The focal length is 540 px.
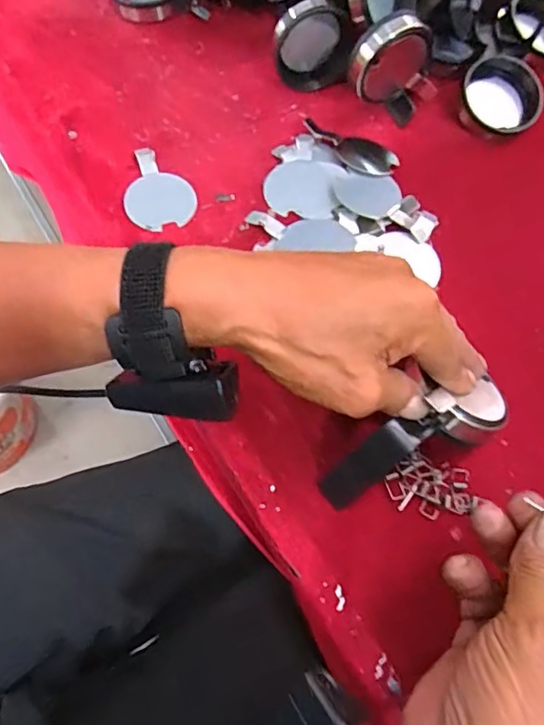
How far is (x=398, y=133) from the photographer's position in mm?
470

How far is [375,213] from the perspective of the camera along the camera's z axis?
419 millimetres

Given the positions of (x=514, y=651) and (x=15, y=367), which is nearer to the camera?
(x=514, y=651)

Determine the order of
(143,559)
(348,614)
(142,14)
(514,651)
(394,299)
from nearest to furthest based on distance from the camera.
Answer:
(514,651) < (394,299) < (348,614) < (143,559) < (142,14)

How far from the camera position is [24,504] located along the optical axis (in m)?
0.406

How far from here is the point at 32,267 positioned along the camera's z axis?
247 millimetres

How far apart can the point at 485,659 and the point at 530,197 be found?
0.374 m

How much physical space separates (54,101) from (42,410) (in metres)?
0.731

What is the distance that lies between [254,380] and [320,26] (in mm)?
313

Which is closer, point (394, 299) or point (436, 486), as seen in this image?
point (394, 299)

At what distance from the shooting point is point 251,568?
15.51 inches

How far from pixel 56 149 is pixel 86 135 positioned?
2.8 cm

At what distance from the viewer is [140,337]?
0.246 m

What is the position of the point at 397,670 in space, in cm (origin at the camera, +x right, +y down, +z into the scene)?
(6.8, 16.8, 29.7)

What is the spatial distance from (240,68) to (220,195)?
0.157m

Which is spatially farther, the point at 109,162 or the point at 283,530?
the point at 109,162

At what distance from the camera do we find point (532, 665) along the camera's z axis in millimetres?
208

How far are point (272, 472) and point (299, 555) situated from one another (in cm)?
5.1

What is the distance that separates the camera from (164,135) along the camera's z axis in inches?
17.68

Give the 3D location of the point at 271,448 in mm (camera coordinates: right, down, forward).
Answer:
(-1, 55, 344)

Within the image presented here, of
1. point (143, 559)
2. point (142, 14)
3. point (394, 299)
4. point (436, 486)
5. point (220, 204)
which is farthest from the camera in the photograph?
point (142, 14)

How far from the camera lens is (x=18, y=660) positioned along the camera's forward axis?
13.72 inches

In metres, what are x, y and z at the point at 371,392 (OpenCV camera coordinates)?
(0.047, 0.014, 0.257)
